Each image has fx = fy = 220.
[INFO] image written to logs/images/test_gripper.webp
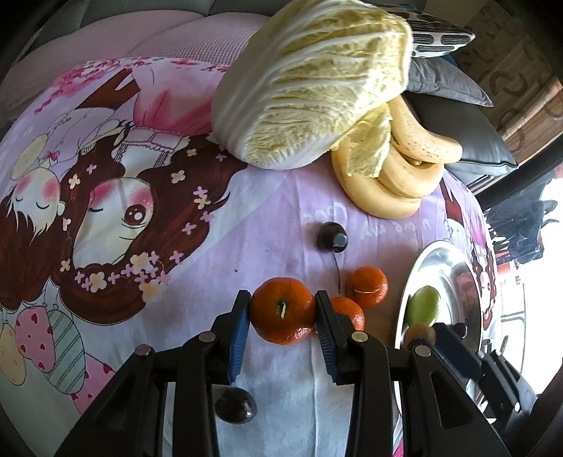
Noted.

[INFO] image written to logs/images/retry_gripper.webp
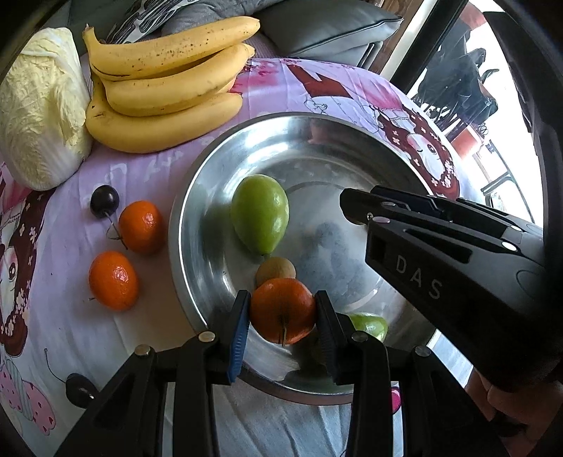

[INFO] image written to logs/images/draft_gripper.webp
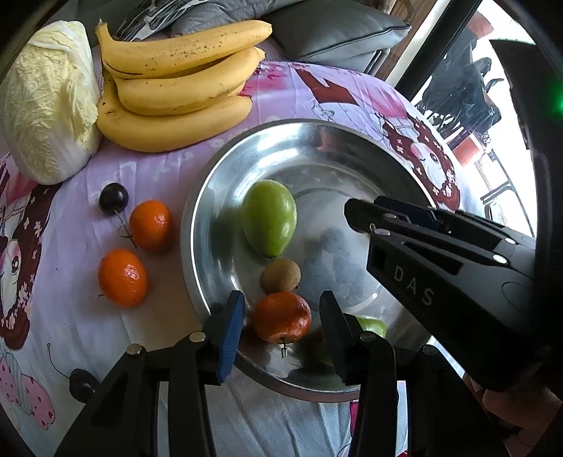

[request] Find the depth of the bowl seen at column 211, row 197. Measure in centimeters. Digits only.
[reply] 14.4
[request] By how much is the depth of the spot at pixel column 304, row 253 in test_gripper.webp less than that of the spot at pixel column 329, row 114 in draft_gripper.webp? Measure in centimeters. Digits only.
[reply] 6.7
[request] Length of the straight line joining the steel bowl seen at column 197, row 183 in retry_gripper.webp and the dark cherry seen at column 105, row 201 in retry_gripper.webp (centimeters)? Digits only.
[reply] 8.5
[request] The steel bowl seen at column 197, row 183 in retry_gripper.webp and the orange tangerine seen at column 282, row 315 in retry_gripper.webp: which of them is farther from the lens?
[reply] steel bowl
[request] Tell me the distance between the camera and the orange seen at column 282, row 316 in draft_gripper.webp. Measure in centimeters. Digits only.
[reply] 12.1
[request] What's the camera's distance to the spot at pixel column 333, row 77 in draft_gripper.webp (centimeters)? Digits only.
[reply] 30.1
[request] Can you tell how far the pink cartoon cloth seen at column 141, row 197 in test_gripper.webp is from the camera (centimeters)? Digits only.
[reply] 15.1
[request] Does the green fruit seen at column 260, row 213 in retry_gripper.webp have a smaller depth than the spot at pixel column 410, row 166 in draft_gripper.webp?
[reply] yep
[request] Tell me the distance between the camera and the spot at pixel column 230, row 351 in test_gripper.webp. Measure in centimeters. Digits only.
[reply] 7.2
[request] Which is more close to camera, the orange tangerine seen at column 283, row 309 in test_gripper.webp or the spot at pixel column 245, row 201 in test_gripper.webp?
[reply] orange tangerine seen at column 283, row 309 in test_gripper.webp
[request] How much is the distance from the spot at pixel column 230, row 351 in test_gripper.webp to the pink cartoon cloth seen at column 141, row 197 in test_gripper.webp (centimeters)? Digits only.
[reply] 14.8
